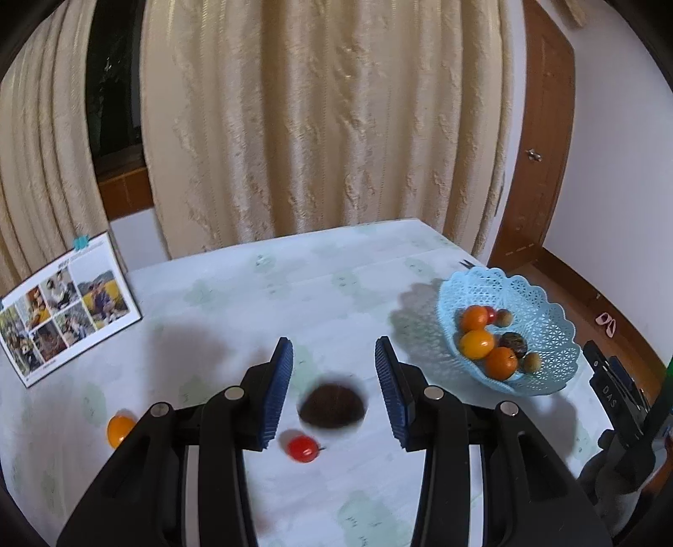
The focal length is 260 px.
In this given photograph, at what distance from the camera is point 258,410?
6.8cm

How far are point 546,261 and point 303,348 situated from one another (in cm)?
256.5

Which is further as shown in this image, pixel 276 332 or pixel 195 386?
pixel 276 332

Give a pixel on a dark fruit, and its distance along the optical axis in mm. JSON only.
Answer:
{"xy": [331, 406], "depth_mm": 234}

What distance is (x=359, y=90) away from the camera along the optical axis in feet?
1.61

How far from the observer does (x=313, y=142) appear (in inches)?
24.96

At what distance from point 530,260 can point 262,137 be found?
238.4cm

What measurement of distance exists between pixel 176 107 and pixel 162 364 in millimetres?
535

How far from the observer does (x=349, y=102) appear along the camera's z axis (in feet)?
1.71

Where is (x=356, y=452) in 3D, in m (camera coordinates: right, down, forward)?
(0.021, 0.158, 0.194)

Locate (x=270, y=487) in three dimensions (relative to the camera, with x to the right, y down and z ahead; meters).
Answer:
(-0.055, 0.180, 0.163)

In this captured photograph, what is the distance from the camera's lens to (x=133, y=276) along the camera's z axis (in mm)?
355

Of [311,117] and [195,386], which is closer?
[195,386]

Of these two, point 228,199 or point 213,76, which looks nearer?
point 213,76

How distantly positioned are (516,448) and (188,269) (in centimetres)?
45.8

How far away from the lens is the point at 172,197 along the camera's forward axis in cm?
51.0

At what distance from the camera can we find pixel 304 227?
2.166 ft

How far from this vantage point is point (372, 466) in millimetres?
182
